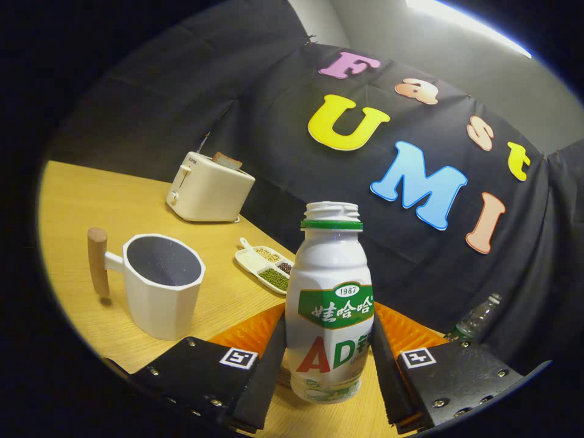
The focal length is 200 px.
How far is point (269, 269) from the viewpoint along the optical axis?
1.142 feet

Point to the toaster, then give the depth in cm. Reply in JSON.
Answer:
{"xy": [208, 187], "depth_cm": 44.7}

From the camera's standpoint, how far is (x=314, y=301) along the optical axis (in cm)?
9.4

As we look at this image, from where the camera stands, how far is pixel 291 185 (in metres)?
0.745

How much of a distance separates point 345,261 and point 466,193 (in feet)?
2.467

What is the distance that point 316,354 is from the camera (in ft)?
0.292

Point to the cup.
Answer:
(162, 286)

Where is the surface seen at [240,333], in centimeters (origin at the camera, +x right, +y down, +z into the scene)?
(-3.3, 7.3, 9.4)

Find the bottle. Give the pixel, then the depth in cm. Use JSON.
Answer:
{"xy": [330, 304], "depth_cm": 9.0}

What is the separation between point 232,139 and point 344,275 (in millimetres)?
964

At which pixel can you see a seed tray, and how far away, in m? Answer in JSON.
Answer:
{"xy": [266, 266], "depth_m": 0.359}

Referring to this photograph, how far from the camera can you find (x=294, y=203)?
2.417 ft

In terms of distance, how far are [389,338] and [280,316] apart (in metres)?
0.070

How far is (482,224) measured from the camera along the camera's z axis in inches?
19.31

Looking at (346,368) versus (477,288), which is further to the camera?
(477,288)

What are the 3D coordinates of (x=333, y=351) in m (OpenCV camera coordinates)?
(0.019, 0.085, 0.087)

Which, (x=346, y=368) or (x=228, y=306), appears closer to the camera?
(x=346, y=368)

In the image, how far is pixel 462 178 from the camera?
529 mm

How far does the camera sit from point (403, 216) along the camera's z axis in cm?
60.5

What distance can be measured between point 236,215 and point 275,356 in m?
0.536
